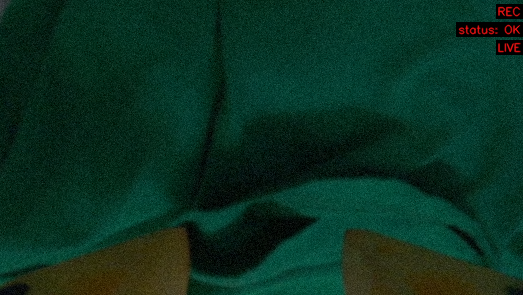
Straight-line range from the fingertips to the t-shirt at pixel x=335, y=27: 64 millimeters.
